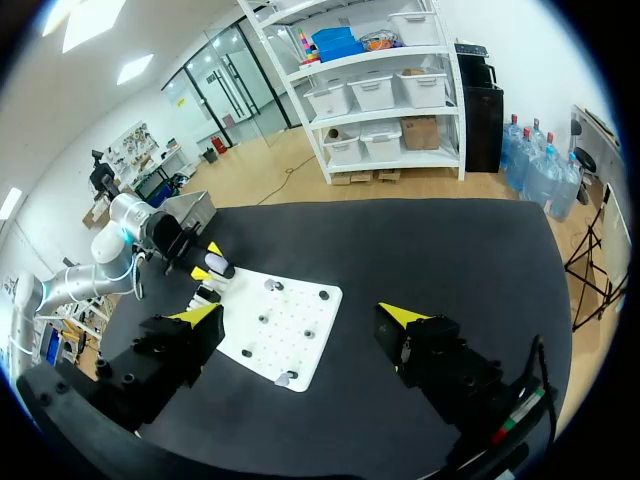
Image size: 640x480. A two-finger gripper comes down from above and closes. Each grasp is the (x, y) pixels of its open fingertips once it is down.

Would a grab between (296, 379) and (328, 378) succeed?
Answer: No

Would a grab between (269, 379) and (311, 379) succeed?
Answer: Yes

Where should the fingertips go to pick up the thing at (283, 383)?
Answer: [[272, 382], [306, 377]]

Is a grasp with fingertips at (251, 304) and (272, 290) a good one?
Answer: No

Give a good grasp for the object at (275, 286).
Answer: [[265, 294], [287, 279]]

